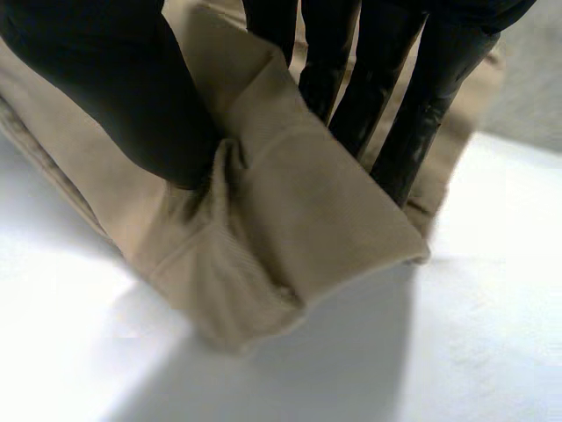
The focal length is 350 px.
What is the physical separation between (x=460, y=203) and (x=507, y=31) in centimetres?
43.1

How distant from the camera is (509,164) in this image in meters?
0.40

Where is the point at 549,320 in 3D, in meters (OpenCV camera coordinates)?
(0.123, 0.051, 0.156)

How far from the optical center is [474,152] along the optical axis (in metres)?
0.42

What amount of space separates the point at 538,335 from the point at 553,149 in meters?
0.54

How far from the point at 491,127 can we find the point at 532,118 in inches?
2.25

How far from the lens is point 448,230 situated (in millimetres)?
211

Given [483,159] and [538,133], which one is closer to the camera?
[483,159]

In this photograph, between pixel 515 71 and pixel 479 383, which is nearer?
pixel 479 383

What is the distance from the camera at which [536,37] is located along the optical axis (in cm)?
50.9

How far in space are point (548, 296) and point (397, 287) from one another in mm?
86

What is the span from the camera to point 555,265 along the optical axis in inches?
7.93

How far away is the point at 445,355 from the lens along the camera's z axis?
0.13 metres

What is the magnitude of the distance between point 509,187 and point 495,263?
0.17 meters

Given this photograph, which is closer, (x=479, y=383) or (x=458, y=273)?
(x=479, y=383)

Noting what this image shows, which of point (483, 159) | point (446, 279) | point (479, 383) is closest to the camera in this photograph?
point (479, 383)

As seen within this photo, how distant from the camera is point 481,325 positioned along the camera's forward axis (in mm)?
143

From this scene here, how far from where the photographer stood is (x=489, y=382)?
119 mm

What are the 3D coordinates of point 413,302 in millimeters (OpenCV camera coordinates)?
(58, 41, 147)

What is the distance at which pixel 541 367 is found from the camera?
0.13m

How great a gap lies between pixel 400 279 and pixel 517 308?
0.06m

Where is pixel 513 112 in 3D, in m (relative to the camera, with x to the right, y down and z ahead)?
(0.381, -0.154, 0.554)

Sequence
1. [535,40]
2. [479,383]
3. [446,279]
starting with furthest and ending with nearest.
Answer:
[535,40], [446,279], [479,383]
